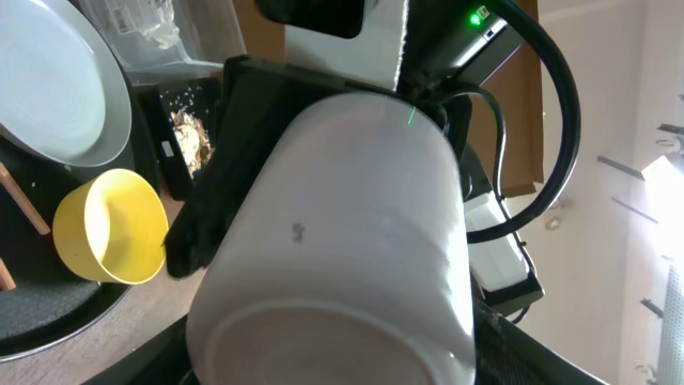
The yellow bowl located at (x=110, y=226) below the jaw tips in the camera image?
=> nope
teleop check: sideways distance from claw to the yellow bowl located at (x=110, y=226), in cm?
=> 25.9 cm left
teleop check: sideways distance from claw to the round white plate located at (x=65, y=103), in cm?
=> 29.1 cm left
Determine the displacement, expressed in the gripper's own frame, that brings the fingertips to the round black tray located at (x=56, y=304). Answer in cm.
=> 25.6 cm left, 15.2 cm down and 16.0 cm forward
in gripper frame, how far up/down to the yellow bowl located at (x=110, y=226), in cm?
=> 13.0 cm down
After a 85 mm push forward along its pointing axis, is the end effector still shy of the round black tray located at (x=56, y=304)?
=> yep
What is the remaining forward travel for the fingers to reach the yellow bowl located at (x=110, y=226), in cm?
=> around 25.7 cm
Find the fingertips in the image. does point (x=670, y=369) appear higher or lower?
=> lower
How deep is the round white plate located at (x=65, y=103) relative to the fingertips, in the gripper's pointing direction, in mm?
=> around 294 mm
